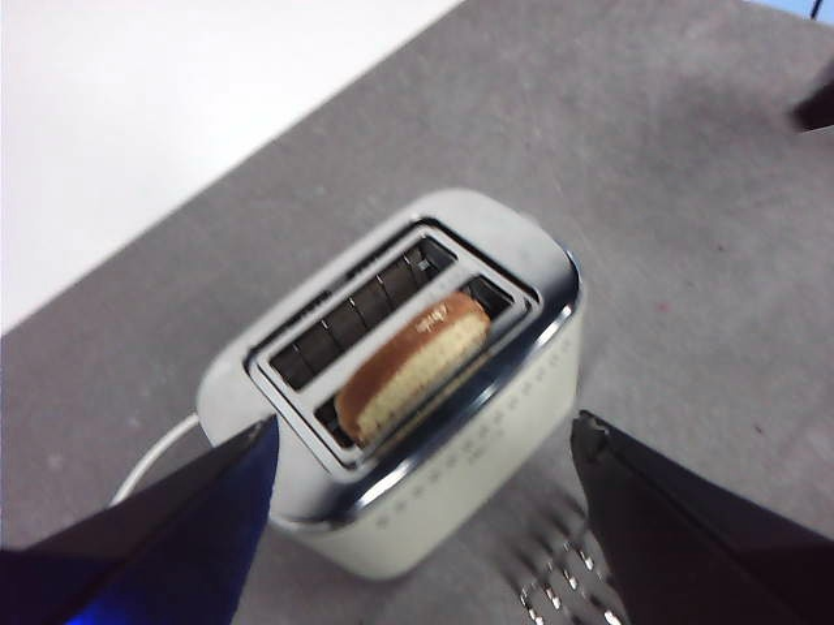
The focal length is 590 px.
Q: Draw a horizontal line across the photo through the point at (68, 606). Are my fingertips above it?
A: Yes.
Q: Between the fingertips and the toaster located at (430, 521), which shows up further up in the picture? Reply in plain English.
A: In the picture, the fingertips appear further up.
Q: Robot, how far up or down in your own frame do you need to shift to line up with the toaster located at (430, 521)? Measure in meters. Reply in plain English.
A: Looks like 0.21 m down.
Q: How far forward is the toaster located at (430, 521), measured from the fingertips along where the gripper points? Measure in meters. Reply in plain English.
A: 0.22 m in the pointing direction.
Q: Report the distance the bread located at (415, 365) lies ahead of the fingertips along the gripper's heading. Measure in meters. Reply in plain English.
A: Close to 0.17 m.
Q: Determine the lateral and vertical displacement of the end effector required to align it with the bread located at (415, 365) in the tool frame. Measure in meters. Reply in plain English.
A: The gripper should go 0.01 m left and 0.07 m down.
